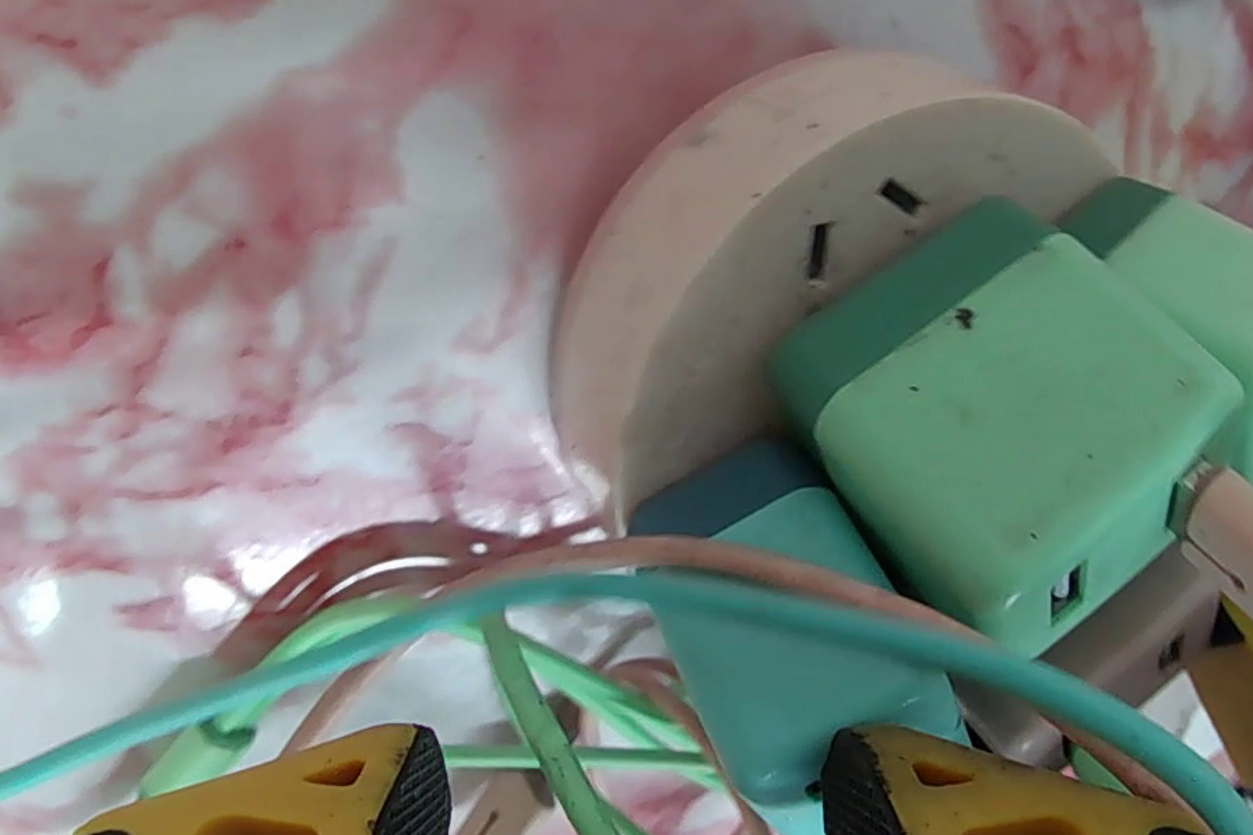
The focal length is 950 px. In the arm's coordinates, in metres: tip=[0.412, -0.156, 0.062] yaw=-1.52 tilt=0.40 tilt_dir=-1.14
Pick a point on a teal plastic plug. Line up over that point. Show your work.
Teal plastic plug: at (1010, 419)
Where the gripper would land: (439, 477)
Error right in the picture ≈ 0.047 m
Error up in the picture ≈ 0.031 m
Picture right, in the arm's axes = (cos(yaw), sin(yaw)) = (cos(-1.52), sin(-1.52)) = (0.051, -0.999)
Picture up, in the arm's axes = (-sin(yaw), cos(yaw)) = (0.999, 0.051)
Move = error right · picture right + error up · picture up = 0.047 · (0.051, -0.999) + 0.031 · (0.999, 0.051) = (0.033, -0.045) m
New position = tip + move = (0.412, -0.156) + (0.033, -0.045) = (0.445, -0.201) m
Distance to move = √(0.033² + (-0.045)²) = 0.056 m
Lined up before the move (within 0.02 m)? 0.056 ≥ 0.02, so no
